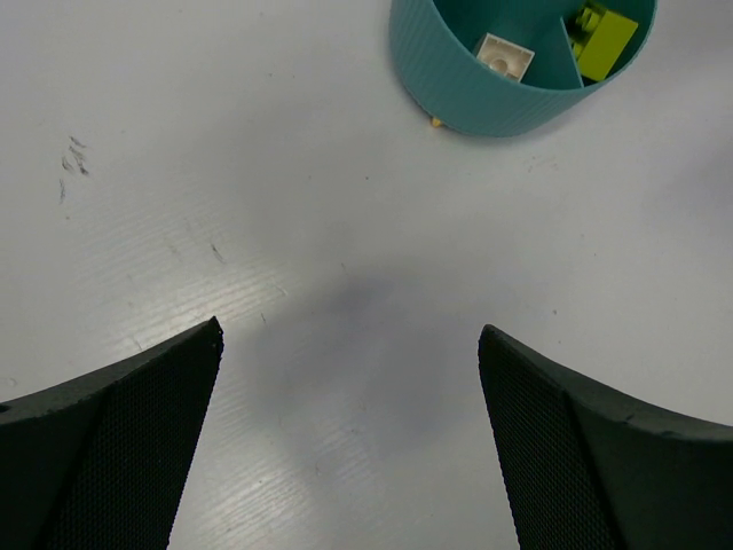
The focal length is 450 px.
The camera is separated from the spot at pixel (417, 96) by 30 cm.
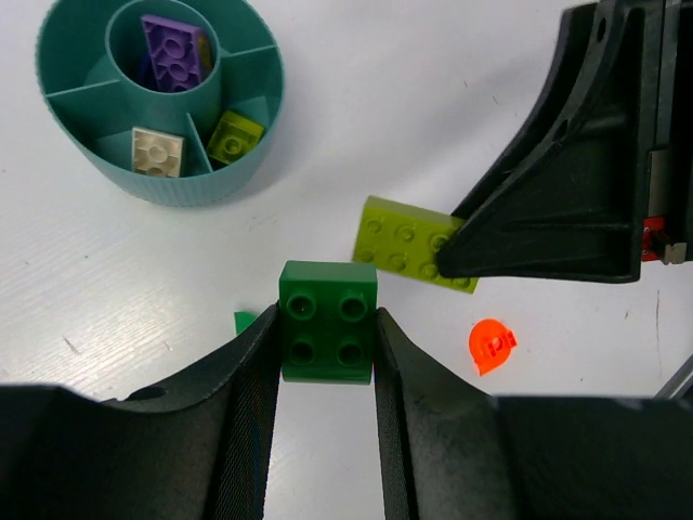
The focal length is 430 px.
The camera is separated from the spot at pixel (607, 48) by 13 cm.
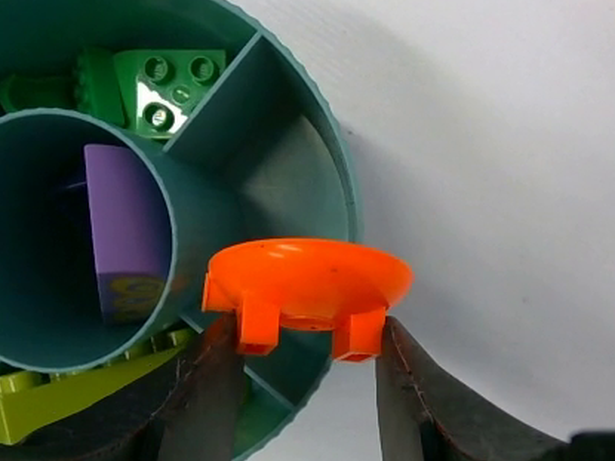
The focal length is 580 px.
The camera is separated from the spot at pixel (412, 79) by 25 cm.
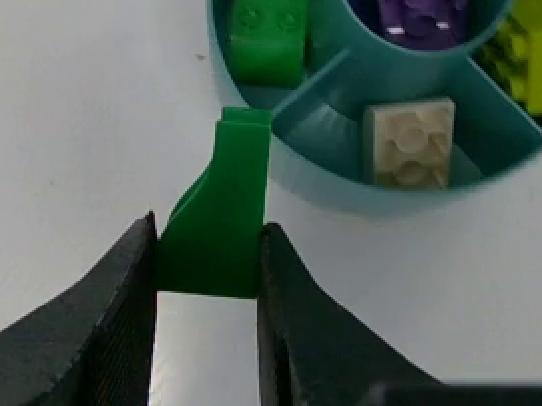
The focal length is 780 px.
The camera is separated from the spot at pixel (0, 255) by 35 cm.
